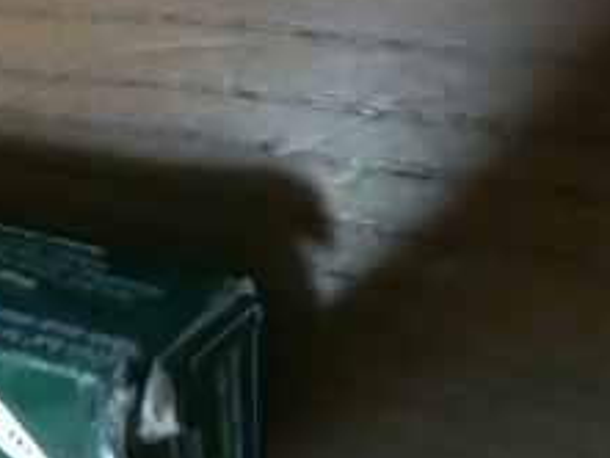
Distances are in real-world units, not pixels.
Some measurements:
Q1. How far from the spot at 233,315 is the spot at 111,114?
A1. 2.4 centimetres

Q2. Can you tell how far the spot at 67,114 is from the camera?
A2. 9.3 centimetres

Q3. Let me know the depth of the spot at 4,277.
A3. 8.9 centimetres

Q4. how far is it the spot at 67,114 to the spot at 4,277
A4. 1.9 centimetres

Q5. Tell me how far into the scene the spot at 420,260 sits, measured from the camera.
A5. 8.5 centimetres

Q6. How far off is the spot at 291,269 from whoever took this picture?
A6. 9.0 centimetres

Q7. What is the distance between the camera and the spot at 420,321?
A7. 8.7 centimetres

